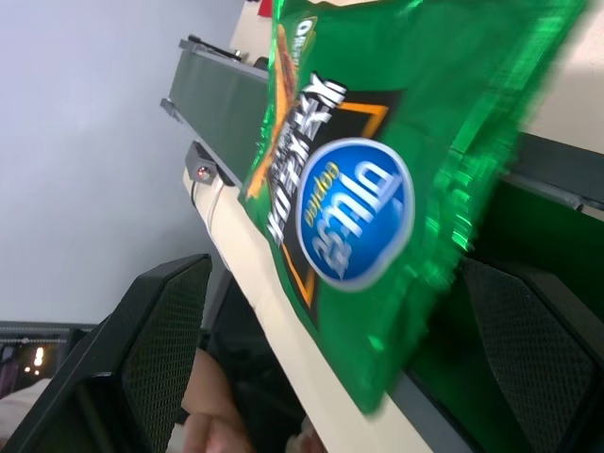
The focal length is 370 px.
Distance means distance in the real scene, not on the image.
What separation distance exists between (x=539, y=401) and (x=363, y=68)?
0.315 ft

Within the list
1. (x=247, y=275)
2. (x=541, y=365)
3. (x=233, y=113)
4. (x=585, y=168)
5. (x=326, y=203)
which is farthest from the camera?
(x=247, y=275)

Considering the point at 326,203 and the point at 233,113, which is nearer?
the point at 326,203

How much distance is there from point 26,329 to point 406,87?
39.63 inches

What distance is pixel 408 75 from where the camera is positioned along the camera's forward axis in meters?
0.094

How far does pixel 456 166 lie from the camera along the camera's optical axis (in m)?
0.077

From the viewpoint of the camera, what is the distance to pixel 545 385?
0.222 ft

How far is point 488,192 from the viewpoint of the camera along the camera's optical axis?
0.077 m

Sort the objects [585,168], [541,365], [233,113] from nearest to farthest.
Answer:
[541,365]
[585,168]
[233,113]

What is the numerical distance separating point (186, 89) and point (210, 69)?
9.8cm

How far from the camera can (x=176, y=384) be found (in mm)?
77

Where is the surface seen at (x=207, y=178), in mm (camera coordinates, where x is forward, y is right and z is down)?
(548, -139, -74)

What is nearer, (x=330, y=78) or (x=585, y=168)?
(x=585, y=168)

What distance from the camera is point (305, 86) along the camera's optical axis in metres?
0.141

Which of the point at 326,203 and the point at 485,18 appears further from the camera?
the point at 326,203

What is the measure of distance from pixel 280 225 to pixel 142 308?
8.6 centimetres

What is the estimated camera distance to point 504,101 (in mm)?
70

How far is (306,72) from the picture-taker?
143 mm

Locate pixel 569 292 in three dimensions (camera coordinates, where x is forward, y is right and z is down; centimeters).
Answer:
(7.1, 5.2, 1.2)

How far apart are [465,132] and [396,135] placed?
20 mm

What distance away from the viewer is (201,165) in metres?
0.541

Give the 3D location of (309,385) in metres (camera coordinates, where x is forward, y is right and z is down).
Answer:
(0.308, 0.006, 0.131)

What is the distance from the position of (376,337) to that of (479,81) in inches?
2.46
